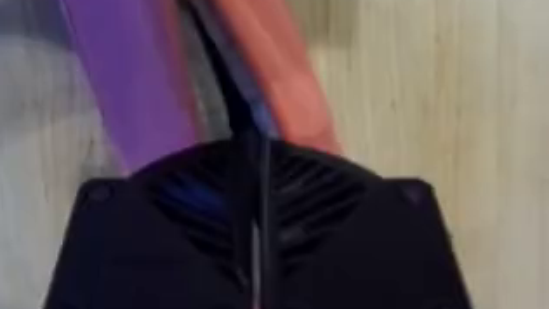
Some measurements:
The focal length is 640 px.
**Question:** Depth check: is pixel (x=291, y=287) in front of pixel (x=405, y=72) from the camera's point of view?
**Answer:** Yes

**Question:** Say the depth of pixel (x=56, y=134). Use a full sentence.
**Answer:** The distance from the camera to pixel (x=56, y=134) comes out to 28 cm.

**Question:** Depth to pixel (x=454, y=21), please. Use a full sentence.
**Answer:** The range from the camera to pixel (x=454, y=21) is 32 cm.

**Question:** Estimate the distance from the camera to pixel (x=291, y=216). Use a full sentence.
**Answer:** The camera is separated from pixel (x=291, y=216) by 17 cm.

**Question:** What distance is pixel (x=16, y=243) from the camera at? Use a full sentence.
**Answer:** From the lens, pixel (x=16, y=243) is about 29 cm away.

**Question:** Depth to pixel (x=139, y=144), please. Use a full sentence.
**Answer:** Pixel (x=139, y=144) sits 22 cm from the camera.

